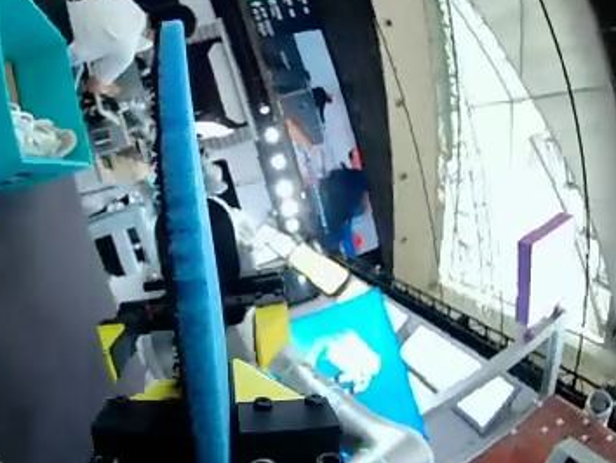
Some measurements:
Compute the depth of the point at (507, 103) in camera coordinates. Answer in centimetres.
421 centimetres.
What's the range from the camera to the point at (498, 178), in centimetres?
464 centimetres.
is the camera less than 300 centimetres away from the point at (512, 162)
No.
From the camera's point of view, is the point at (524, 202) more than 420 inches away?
No.
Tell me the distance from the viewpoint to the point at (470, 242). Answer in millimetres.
5292 millimetres.
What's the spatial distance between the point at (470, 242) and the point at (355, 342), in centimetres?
421 centimetres.
